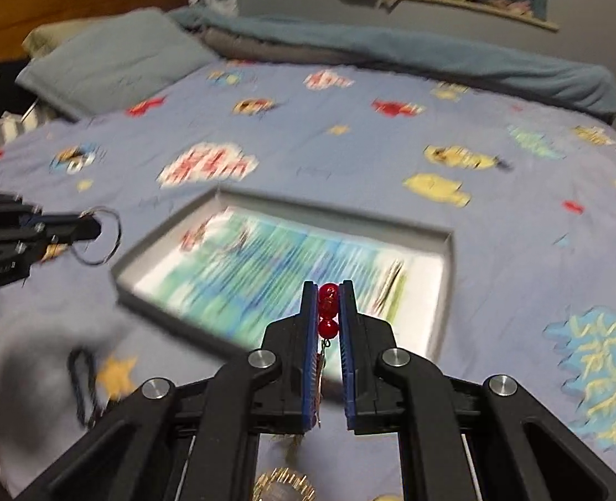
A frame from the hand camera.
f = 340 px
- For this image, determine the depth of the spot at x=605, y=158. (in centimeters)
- About 54.6 centimetres from the camera.
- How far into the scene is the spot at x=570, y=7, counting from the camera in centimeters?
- The depth is 124.8 centimetres.
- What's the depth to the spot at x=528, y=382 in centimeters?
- The camera is 22.1 centimetres from the spot at x=528, y=382.
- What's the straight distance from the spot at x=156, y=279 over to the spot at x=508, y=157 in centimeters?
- Close to 60.7 centimetres.
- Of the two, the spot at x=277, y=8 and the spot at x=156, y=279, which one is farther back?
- The spot at x=277, y=8, I'd say.
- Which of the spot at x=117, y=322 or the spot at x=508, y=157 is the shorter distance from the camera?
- The spot at x=117, y=322, I think.
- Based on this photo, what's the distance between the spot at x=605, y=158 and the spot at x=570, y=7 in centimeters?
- Somewhere around 177.9 centimetres.
